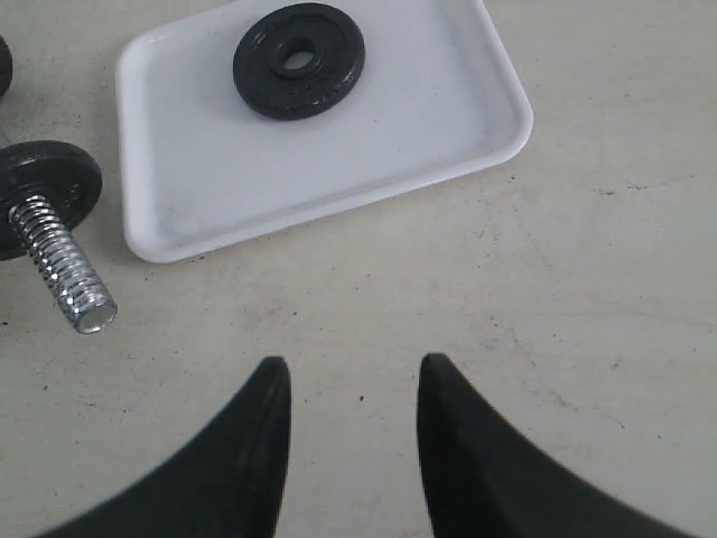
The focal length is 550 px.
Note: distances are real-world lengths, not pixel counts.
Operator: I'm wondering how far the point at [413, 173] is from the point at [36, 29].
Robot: It's about 35.6 cm.
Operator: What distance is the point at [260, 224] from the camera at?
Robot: 33.8 cm from the camera.
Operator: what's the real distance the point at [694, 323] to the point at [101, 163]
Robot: Somewhere around 37.8 cm.
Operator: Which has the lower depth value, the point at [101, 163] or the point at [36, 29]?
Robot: The point at [101, 163] is closer.
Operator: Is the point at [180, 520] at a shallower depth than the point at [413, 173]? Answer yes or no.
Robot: Yes.
